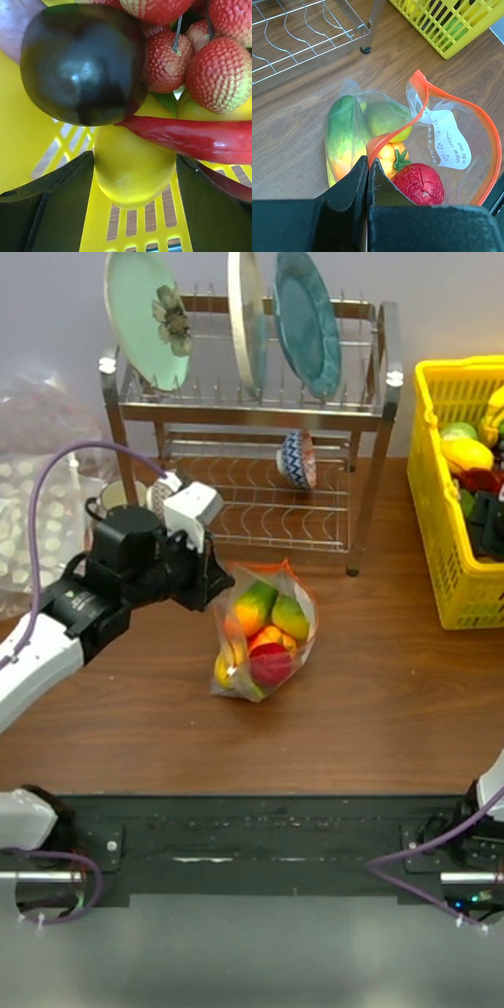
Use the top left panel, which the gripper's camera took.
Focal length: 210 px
nearer jaws the red chilli at column 216, row 138 vs the yellow fruit at column 131, row 179 ... the yellow fruit
the dark purple fruit at column 82, row 63 L/R ... left
the dark purple fruit at column 82, row 63 z distance from camera ... 8 cm
